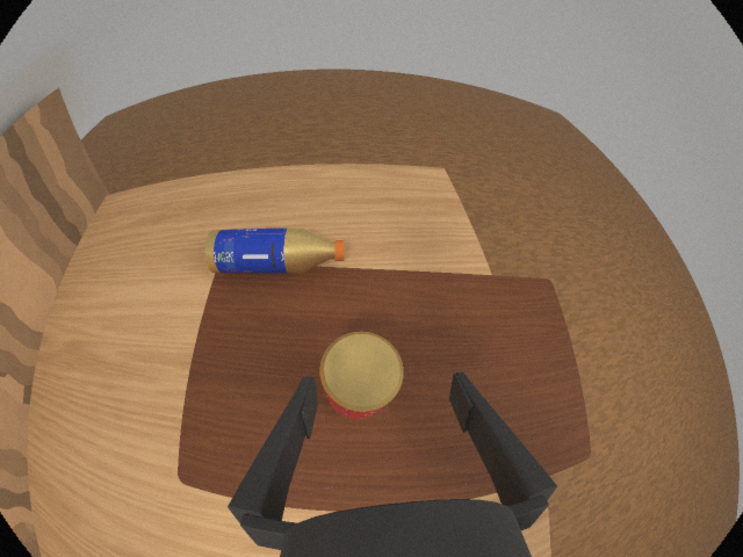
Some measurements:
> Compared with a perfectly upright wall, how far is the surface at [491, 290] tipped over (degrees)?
approx. 90 degrees
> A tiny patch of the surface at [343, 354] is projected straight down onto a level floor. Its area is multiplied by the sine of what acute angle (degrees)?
approx. 90 degrees
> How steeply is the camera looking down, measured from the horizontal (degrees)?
approx. 57 degrees
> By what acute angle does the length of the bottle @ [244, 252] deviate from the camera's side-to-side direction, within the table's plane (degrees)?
approx. 3 degrees
